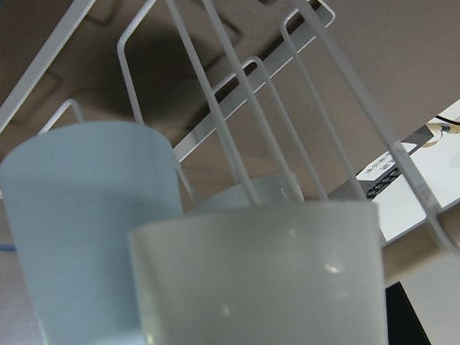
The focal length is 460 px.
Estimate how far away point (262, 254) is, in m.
0.104
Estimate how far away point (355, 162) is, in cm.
48.9
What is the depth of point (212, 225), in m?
0.105
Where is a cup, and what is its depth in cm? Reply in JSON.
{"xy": [260, 299], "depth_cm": 10.3}
